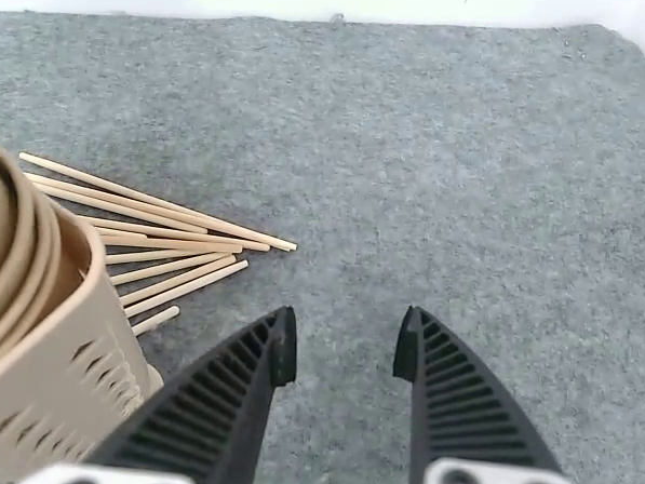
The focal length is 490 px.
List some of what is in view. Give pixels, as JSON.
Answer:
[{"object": "beige perforated basket", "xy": [50, 362]}]

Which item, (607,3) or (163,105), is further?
(607,3)

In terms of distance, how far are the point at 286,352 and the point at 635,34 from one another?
1.746 ft

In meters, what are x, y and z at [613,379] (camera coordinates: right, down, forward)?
(0.181, 0.086, 0.310)

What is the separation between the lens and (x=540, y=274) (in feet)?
1.12

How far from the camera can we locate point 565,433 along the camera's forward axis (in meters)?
0.29

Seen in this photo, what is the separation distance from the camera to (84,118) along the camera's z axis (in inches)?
14.01

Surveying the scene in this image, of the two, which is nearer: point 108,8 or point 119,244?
point 119,244

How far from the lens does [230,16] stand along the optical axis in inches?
17.38

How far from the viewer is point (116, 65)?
0.39 meters

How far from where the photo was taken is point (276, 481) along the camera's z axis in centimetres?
25.7

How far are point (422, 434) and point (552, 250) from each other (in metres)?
0.30

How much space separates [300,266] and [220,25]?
0.24 metres

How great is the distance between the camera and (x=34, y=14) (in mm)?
402

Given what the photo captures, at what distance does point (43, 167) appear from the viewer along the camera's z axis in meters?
0.33

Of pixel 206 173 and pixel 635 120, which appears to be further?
pixel 635 120

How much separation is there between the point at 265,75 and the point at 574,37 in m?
0.31

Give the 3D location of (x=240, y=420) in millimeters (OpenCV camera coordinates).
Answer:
(-16, 34, 95)
